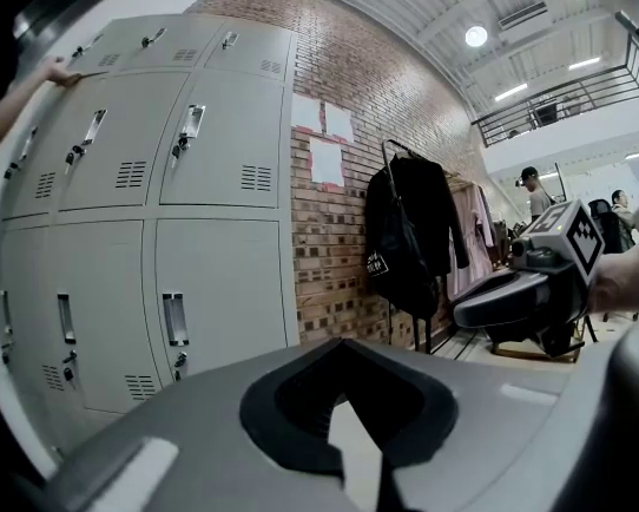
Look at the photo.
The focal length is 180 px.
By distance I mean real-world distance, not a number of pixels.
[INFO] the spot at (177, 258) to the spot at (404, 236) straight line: 75.2 cm
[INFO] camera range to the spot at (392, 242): 71.7 cm
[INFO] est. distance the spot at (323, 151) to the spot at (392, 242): 62.8 cm
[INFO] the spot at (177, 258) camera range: 30.2 cm
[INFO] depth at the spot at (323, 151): 90.4 cm
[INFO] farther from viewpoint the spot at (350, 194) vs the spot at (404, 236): the spot at (350, 194)
